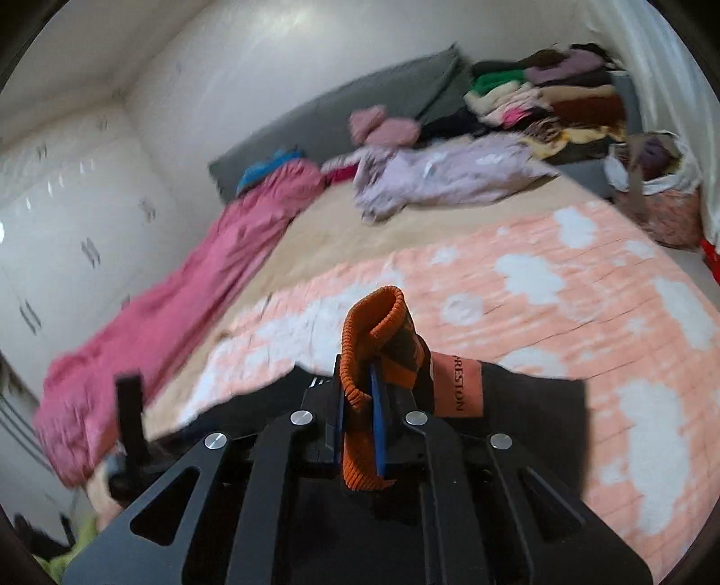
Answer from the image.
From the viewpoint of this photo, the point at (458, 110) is 134.2 centimetres away.
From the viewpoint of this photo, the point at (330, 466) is 6.3 centimetres away.
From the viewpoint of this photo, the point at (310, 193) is 146.4 centimetres away.
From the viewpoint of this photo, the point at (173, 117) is 175.4 centimetres away.
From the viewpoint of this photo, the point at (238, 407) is 39.0 centimetres away.
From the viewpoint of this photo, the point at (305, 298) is 61.8 centimetres away.
